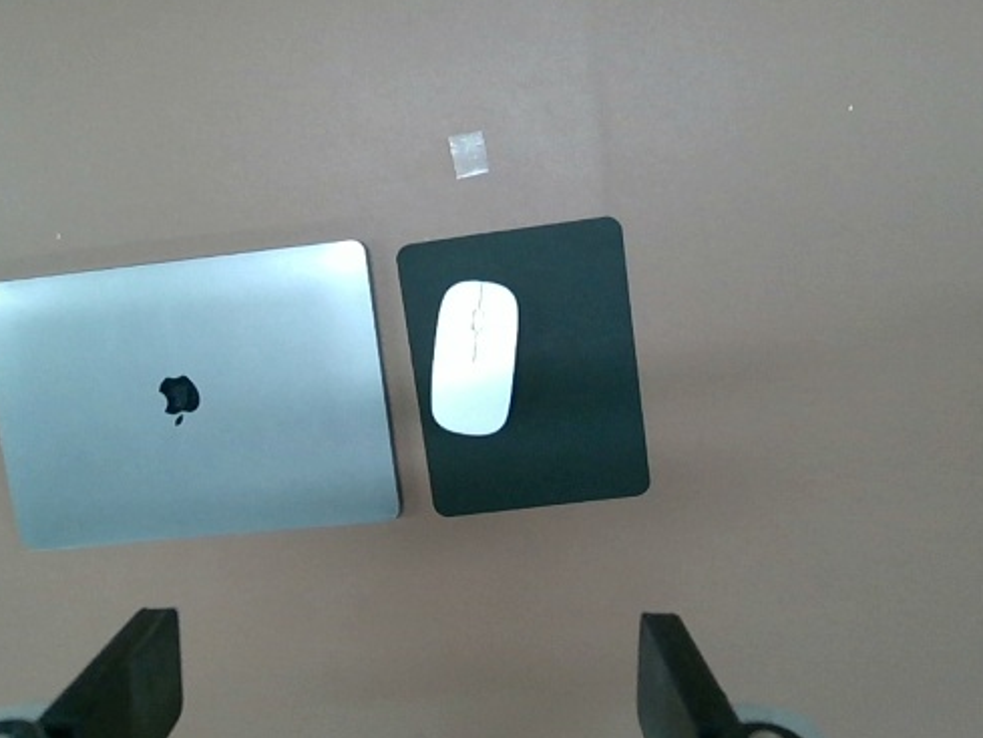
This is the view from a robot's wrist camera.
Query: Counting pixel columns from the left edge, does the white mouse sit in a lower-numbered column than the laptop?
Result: No
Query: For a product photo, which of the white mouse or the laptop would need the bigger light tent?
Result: The laptop
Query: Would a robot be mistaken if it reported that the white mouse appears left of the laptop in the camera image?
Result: Yes
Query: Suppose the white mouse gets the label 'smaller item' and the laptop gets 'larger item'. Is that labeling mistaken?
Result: No
